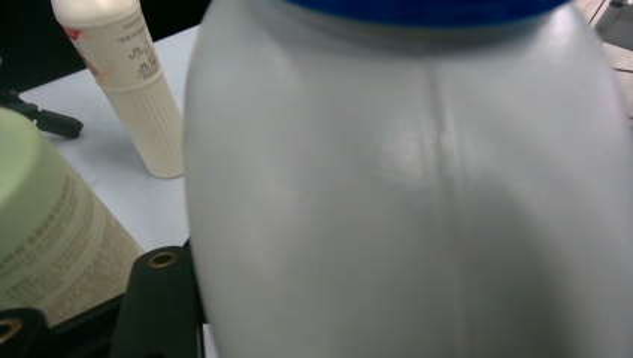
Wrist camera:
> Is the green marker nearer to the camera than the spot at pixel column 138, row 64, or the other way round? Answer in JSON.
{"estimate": null}
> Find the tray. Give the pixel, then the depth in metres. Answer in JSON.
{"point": null, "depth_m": null}
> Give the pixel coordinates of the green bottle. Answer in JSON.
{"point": [47, 230]}
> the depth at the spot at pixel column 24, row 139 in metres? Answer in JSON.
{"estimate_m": 0.123}
